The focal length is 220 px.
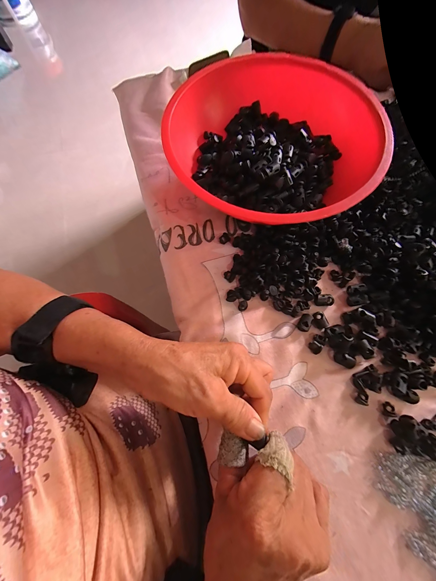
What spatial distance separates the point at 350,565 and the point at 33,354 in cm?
32.7

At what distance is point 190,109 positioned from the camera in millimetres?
274

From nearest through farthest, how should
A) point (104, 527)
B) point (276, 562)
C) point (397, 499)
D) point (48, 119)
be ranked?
point (276, 562) < point (104, 527) < point (397, 499) < point (48, 119)

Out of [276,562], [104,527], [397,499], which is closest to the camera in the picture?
[276,562]

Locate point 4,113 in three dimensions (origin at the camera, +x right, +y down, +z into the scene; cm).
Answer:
(-73.5, -60.9, 75.4)

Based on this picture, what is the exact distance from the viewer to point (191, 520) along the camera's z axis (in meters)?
0.218

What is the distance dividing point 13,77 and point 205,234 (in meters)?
1.022

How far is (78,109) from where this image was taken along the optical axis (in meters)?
0.841

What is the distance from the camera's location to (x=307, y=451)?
0.717 ft

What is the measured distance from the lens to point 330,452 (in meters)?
0.219

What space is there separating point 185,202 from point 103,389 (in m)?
0.259

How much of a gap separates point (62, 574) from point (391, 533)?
10.40 inches

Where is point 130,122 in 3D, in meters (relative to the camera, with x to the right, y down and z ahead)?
(-0.140, -0.268, 0.349)

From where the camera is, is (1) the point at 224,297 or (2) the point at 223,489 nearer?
(2) the point at 223,489

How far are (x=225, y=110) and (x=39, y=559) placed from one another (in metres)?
0.454

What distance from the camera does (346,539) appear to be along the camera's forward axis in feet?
0.644

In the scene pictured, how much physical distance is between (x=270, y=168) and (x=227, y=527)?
310 millimetres

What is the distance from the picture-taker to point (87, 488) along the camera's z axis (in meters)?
0.162

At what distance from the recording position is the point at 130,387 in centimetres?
26.2

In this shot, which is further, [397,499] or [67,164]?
[67,164]

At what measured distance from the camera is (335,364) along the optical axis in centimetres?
24.5

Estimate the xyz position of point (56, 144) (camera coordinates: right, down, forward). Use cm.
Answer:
(-59.2, -53.2, 80.0)
